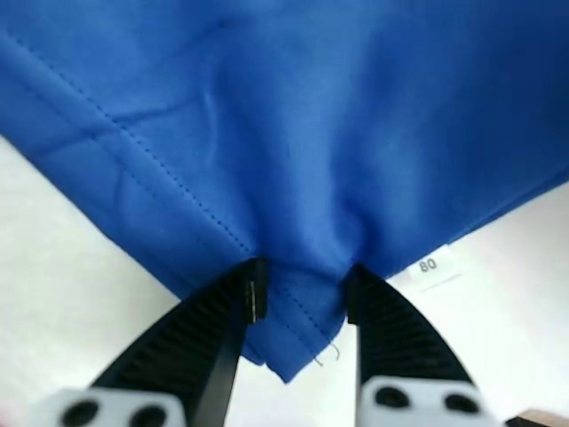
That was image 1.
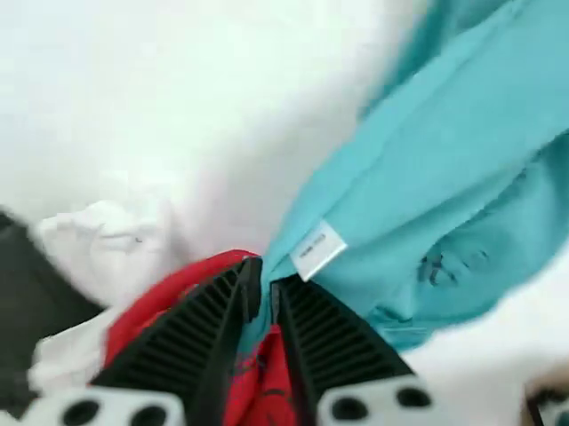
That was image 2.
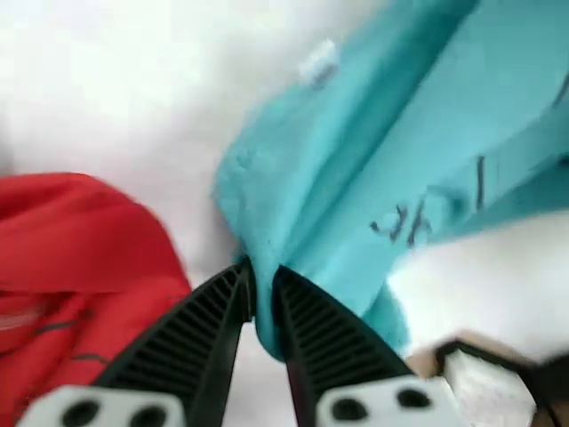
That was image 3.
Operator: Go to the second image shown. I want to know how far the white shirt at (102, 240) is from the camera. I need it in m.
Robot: 0.253
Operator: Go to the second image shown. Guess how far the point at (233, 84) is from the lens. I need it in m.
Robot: 0.216
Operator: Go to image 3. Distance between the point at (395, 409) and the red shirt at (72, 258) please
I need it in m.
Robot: 0.135
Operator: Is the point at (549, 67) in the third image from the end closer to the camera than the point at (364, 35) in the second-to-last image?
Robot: Yep
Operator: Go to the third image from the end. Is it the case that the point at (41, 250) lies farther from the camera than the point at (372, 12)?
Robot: Yep
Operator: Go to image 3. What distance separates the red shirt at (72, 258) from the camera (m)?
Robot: 0.157
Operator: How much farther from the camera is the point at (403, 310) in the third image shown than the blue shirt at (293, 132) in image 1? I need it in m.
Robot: 0.118
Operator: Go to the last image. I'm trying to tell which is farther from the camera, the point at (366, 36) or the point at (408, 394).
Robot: point at (366, 36)
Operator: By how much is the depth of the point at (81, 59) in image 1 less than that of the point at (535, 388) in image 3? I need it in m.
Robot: 0.142
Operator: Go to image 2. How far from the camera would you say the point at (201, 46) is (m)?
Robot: 0.212
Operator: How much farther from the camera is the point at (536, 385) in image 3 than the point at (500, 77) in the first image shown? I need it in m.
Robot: 0.143
